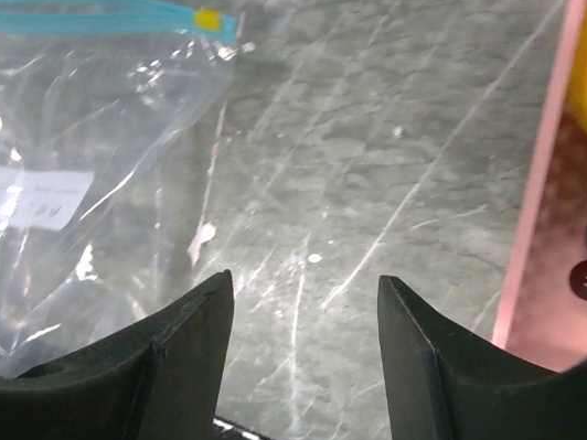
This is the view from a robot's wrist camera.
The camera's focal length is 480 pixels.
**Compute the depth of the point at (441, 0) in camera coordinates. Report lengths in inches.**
That's 10.6 in.

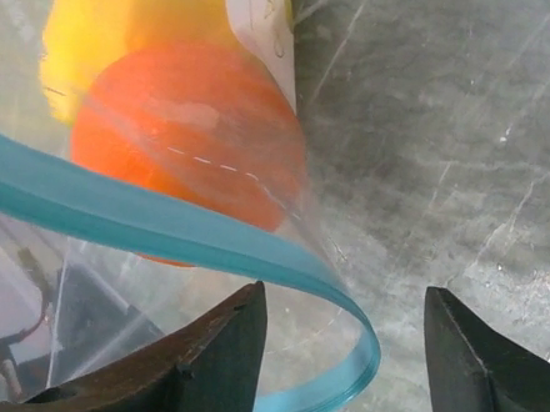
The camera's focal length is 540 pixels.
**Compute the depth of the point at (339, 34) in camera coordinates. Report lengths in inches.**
That's 9.2 in.

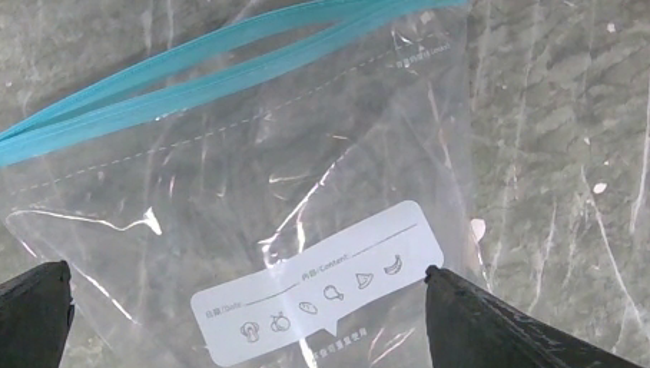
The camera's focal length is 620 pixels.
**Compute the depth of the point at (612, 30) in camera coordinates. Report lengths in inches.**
That's 15.0 in.

